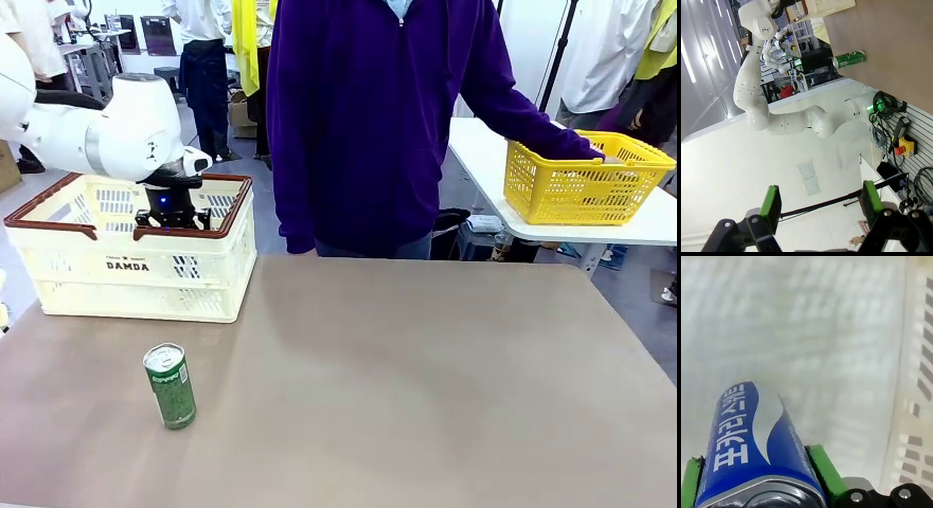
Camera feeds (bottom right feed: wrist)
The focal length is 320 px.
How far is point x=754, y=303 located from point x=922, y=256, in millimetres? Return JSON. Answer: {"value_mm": 130}
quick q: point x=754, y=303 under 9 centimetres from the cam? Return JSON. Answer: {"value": false}
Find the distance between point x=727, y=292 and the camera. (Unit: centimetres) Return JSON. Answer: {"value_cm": 19.8}
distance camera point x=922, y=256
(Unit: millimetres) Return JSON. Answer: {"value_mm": 214}
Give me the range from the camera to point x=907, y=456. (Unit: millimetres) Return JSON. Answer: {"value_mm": 244}
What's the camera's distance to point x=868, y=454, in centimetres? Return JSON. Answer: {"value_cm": 25.9}
